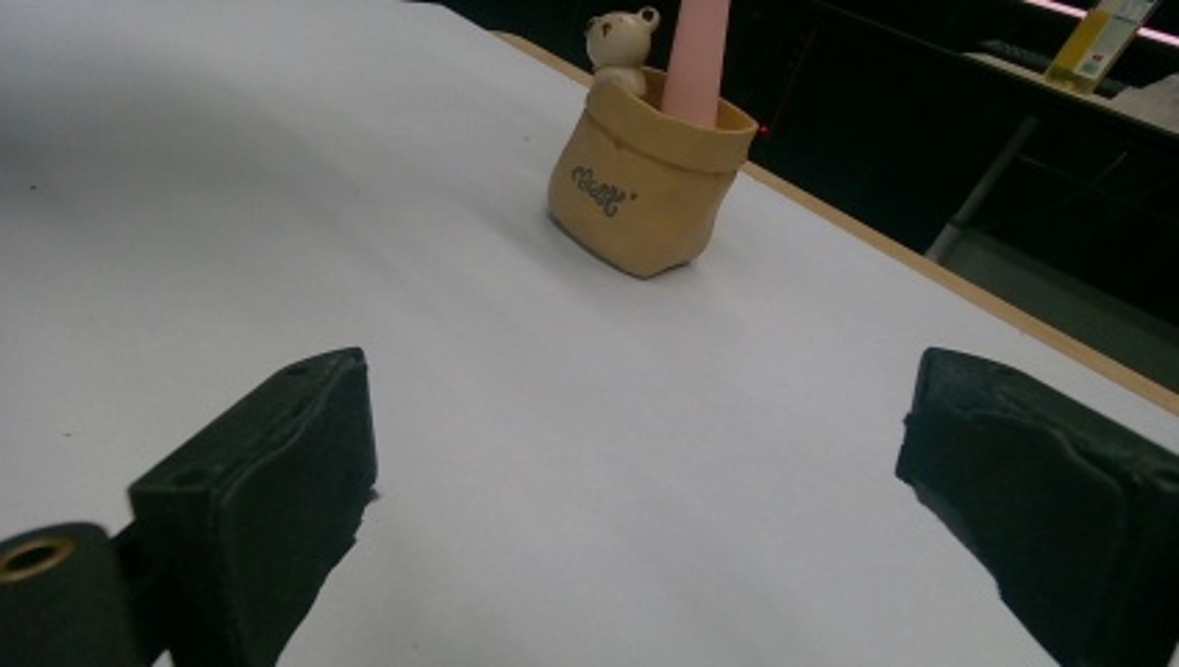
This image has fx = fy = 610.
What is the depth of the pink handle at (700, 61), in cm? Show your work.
True size: about 2.3 cm
Opposite edges: (671, 57), (721, 64)
Size in the image = sqrt((721 - 671)^2 + (64 - 57)^2) = 50 px
Distance from the camera = focal length * true size / size in the image = 610 * 2.3 / 50 = 28.1 cm
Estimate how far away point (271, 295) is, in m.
0.21
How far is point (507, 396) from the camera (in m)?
0.21
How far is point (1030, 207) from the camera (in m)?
1.41
